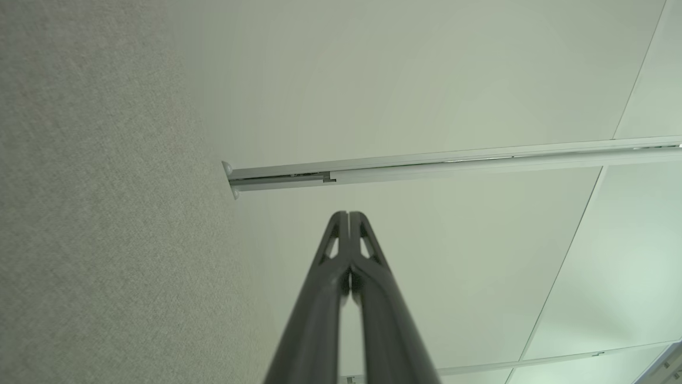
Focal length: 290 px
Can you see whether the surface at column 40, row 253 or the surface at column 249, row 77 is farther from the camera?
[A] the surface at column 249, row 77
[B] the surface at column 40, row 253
[A] the surface at column 249, row 77
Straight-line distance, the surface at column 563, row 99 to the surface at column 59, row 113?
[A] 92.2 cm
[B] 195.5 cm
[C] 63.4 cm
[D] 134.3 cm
[A] 92.2 cm
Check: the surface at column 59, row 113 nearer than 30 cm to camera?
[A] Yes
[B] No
[A] Yes
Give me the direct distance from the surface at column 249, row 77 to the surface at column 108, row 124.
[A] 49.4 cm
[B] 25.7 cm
[A] 49.4 cm
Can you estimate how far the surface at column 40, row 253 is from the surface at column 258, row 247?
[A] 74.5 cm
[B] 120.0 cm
[A] 74.5 cm
